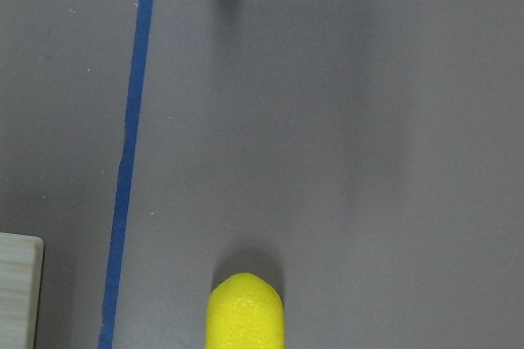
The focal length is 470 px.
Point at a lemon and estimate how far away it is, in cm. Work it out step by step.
Pixel: (245, 323)
Opposite edges: (205, 338), (282, 342)
Span in pixels = √((282 - 205)² + (342 - 338)²) = 77 px
True span ≈ 4.8 cm
Distance = focal length × true span / span in pixels = 470 × 4.8 / 77 = 29.3 cm
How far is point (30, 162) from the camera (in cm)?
32.9
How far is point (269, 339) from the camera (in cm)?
29.1
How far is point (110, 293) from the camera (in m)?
0.331
